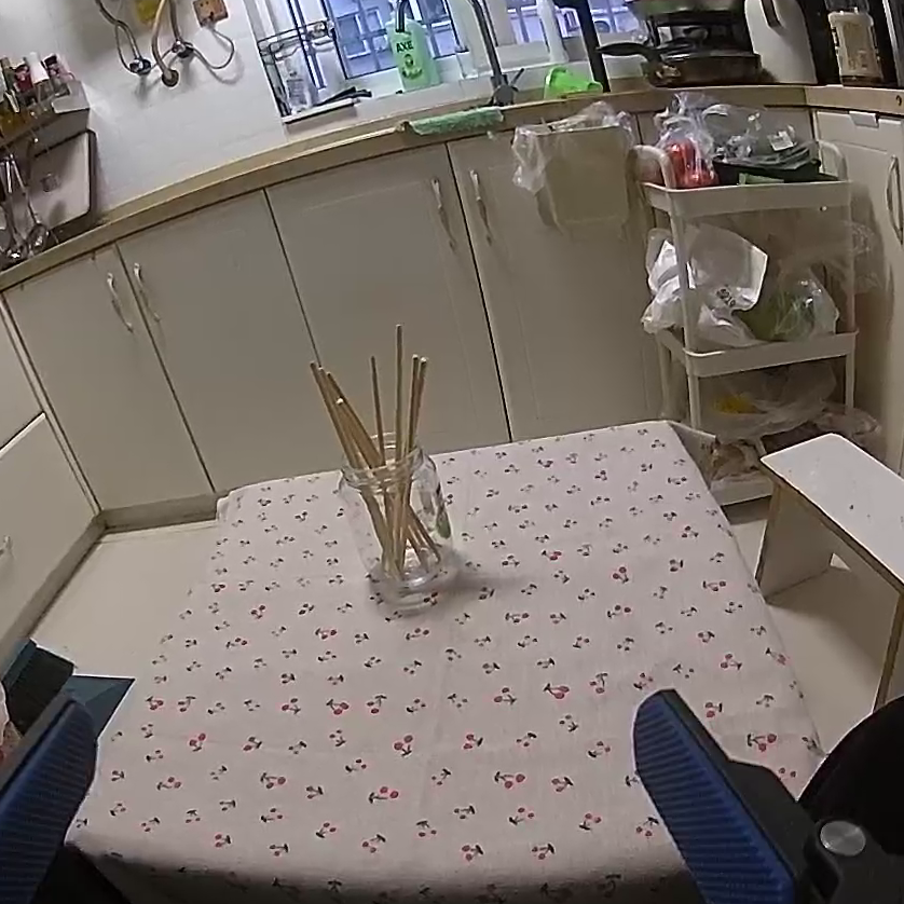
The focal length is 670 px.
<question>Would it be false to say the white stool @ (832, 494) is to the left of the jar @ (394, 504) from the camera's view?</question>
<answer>Yes</answer>
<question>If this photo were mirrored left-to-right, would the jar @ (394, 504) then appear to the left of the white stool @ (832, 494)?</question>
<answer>No</answer>
